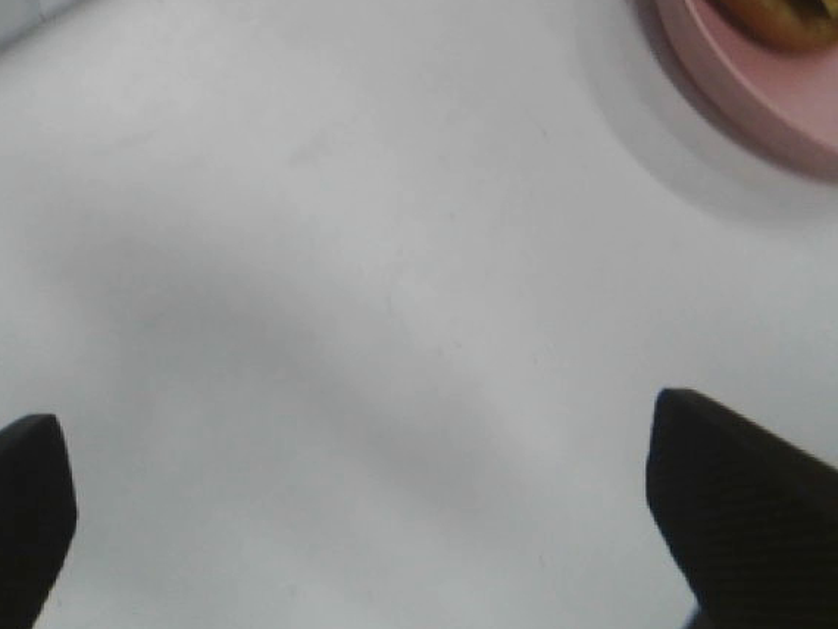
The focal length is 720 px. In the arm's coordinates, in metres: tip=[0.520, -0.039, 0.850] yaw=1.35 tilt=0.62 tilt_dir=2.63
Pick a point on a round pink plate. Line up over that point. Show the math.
Round pink plate: at (787, 128)
Going straight down, the gripper lands at: (275, 456)
Gap right in the image ≈ 0.212 m
Gap up in the image ≈ 0.139 m
Image right, in the arm's axes = (cos(yaw), sin(yaw)) = (cos(1.35), sin(1.35)) = (0.219, 0.976)
Image up, in the arm's axes = (-sin(yaw), cos(yaw)) = (-0.976, 0.219)
Move = gap right · image right + gap up · image up = 0.212 · (0.219, 0.976) + 0.139 · (-0.976, 0.219) = (-0.089, 0.237) m
Target = tip + move = (0.520, -0.039) + (-0.089, 0.237) = (0.431, 0.198) m
Length of the move = √((-0.089)² + 0.237²) = 0.253 m
Lined up before the move (within 0.02 m)? 0.253 ≥ 0.02, so no
